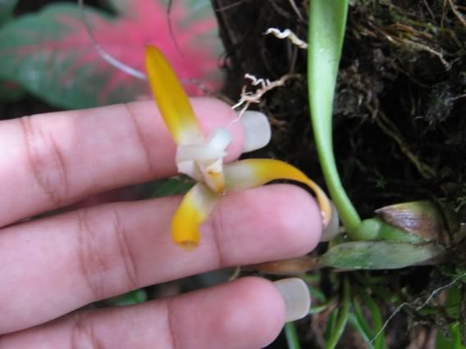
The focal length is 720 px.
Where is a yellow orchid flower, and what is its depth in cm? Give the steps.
Pixel: (209, 157)
Opposite edges: (145, 51), (324, 226)
Size in the image = √((324 - 145)² + (226 - 51)²) = 250 px
Actual size ≈ 4.6 cm
Depth = focal length · actual size / size in the image = 720 · 4.6 / 250 = 13.2 cm
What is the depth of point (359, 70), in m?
0.15
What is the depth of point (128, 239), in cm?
15.7
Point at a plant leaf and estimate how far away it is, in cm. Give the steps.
Pixel: (378, 254)
Opposite edges: (319, 259), (444, 251)
Size in the image = √((444 - 319)² + (259 - 251)²) = 125 px
Actual size ≈ 2.5 cm
Depth = focal length · actual size / size in the image = 720 · 2.5 / 125 = 14.4 cm
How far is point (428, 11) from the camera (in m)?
0.15
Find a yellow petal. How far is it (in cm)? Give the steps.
Pixel: (268, 174)
Opposite edges: (225, 165), (329, 200)
Size in the image = √((329 - 225)² + (200 - 165)²) = 110 px
Actual size ≈ 2.1 cm
Depth = focal length · actual size / size in the image = 720 · 2.1 / 110 = 13.7 cm
